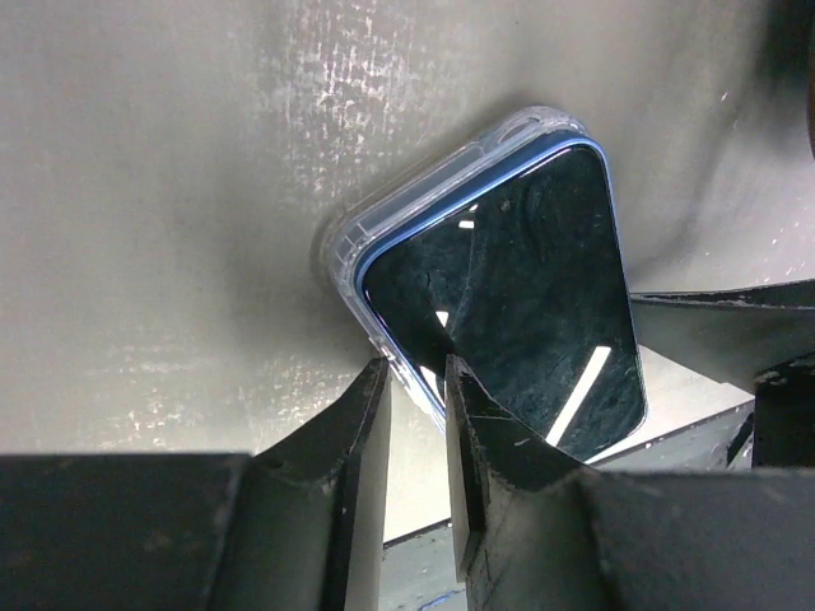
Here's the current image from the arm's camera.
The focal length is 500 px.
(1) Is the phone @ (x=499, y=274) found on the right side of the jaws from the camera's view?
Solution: Yep.
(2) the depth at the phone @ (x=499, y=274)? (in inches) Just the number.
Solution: 5.3
